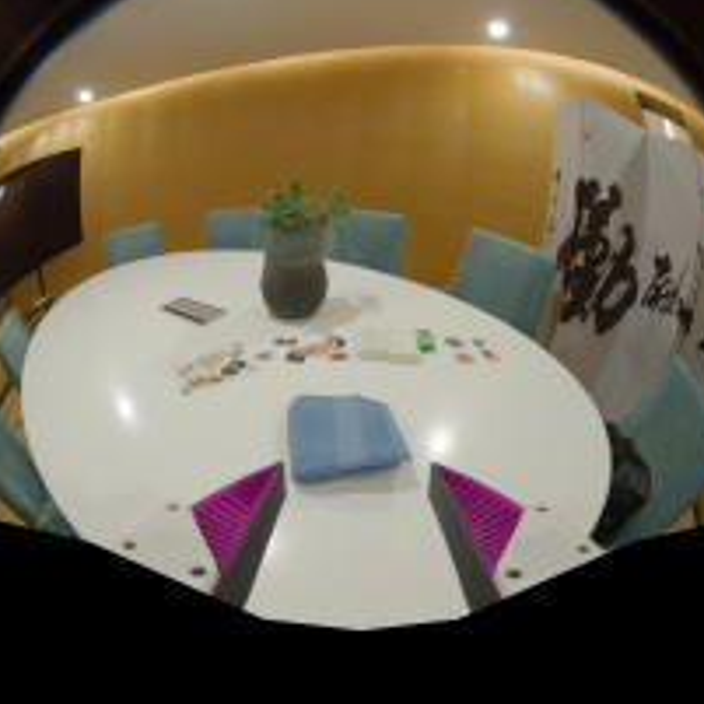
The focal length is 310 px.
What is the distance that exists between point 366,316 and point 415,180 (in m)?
2.194

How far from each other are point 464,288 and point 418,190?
1.585 m

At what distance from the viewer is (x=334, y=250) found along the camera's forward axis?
183.0 cm

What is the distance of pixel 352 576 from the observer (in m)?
0.318

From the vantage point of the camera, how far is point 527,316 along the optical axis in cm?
119.9

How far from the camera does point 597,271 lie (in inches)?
42.05

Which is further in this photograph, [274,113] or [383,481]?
[274,113]

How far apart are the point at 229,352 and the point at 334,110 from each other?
2.871 m

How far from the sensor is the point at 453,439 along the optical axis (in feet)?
1.745

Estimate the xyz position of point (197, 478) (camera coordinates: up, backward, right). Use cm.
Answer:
(-20.7, -42.9, -25.6)

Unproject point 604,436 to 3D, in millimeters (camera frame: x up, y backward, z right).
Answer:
(-196, -505, 583)

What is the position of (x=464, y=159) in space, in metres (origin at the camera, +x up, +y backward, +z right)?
(1.669, -2.134, 0.954)

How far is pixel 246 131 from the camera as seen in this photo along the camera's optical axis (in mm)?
2508

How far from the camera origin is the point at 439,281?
282.5 centimetres

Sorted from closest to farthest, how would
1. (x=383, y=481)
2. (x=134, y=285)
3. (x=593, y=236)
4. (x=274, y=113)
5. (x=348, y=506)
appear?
(x=348, y=506) < (x=383, y=481) < (x=593, y=236) < (x=134, y=285) < (x=274, y=113)

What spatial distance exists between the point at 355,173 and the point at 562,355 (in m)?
2.460

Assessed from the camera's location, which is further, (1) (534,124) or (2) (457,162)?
(2) (457,162)

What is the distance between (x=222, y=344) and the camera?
78.0 centimetres

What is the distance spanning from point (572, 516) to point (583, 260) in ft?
4.045

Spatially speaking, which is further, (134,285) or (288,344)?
(134,285)

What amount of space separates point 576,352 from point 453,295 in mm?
741

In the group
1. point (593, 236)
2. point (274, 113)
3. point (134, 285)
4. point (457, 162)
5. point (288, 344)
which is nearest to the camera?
point (288, 344)

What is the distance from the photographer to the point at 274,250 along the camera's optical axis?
0.790m
